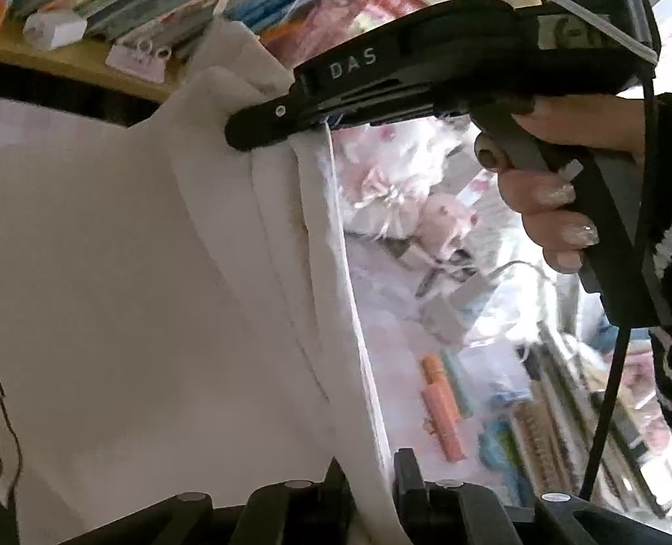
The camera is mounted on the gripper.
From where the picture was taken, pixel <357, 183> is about 493 mm away.
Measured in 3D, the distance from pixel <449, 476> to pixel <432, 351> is 147 mm.
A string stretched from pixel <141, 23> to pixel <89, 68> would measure 83 mm.
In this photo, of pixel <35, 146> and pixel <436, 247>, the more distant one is pixel <436, 247>.
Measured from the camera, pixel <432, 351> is 498 mm away.
